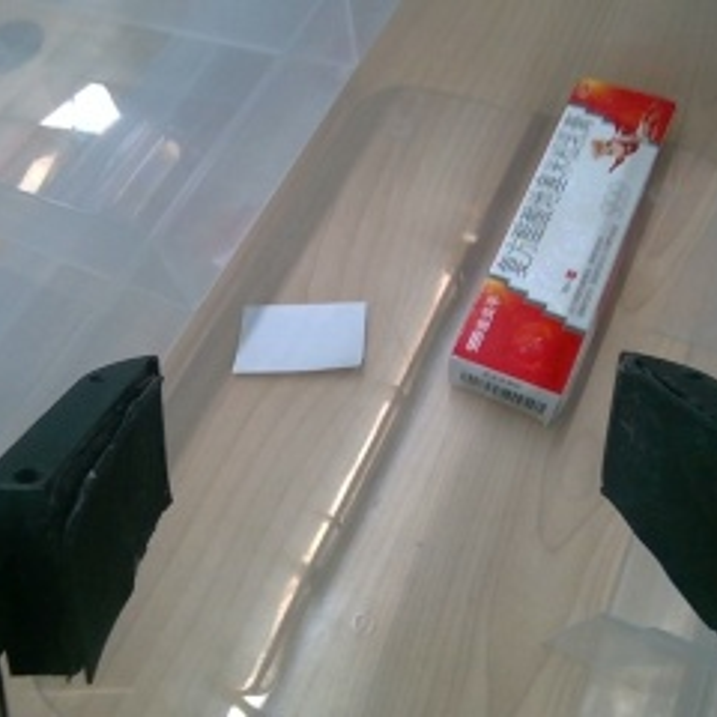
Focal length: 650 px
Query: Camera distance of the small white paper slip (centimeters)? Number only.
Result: 26.2
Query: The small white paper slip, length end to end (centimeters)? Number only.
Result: 5.0
